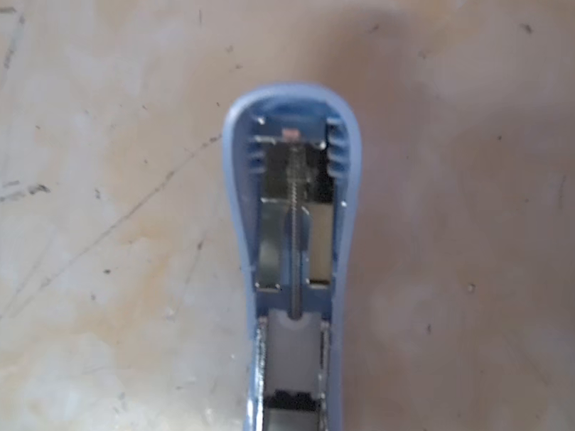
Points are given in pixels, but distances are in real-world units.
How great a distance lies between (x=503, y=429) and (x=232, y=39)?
0.12 metres

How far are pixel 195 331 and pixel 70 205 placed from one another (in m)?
0.05

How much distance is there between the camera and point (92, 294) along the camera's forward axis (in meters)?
0.14

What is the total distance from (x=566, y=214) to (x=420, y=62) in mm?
52

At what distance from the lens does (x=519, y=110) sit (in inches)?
4.87

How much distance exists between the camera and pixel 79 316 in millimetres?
140

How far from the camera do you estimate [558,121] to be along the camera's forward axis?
0.12 metres

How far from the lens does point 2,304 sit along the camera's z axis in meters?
0.14

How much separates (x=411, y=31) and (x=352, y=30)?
0.01m

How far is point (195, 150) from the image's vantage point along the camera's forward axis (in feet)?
0.44

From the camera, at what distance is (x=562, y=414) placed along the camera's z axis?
0.410 feet

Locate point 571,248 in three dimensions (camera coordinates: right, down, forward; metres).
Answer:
(0.073, 0.008, 0.123)

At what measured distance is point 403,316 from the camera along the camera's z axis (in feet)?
0.42

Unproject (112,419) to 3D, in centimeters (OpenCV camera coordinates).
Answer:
(-5.1, 5.5, 14.0)
